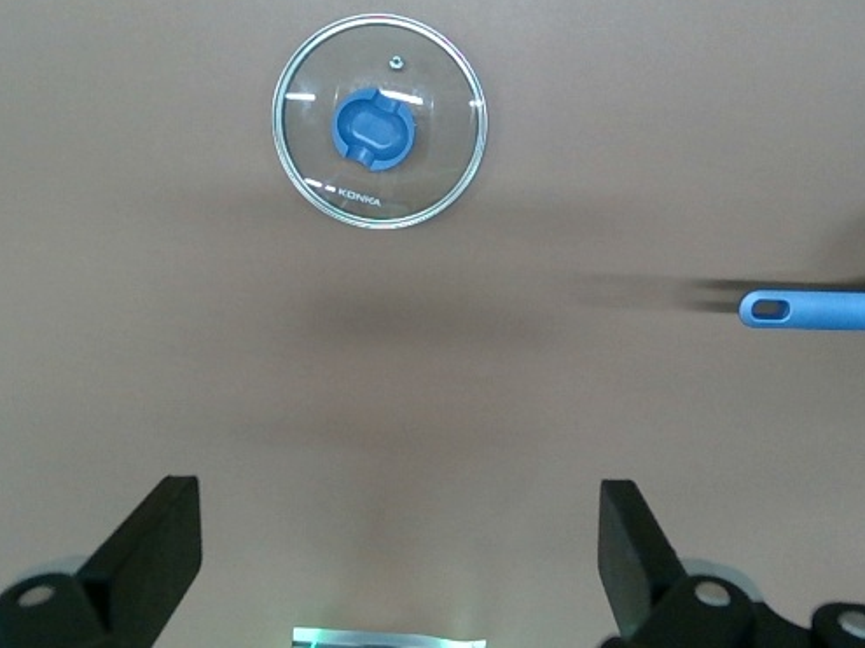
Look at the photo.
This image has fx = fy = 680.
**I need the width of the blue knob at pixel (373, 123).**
65 mm.

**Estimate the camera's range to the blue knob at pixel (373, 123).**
515 mm.

